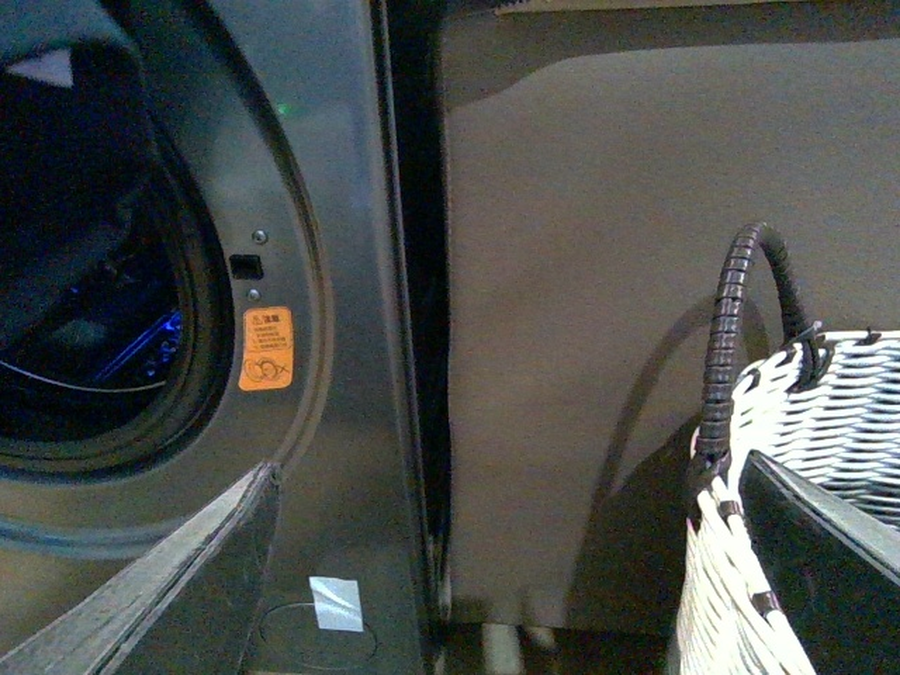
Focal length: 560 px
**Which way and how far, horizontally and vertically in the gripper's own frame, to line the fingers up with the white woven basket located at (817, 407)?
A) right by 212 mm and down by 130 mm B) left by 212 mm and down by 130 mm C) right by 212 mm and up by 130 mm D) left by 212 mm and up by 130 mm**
A)

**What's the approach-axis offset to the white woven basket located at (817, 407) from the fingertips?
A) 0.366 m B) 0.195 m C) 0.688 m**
B)

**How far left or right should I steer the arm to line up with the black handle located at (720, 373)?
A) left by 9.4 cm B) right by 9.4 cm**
B)

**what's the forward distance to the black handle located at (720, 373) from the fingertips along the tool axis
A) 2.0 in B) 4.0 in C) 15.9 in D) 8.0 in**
B)

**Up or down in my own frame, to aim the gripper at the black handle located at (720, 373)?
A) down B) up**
A)

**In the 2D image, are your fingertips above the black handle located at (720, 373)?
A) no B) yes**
A)

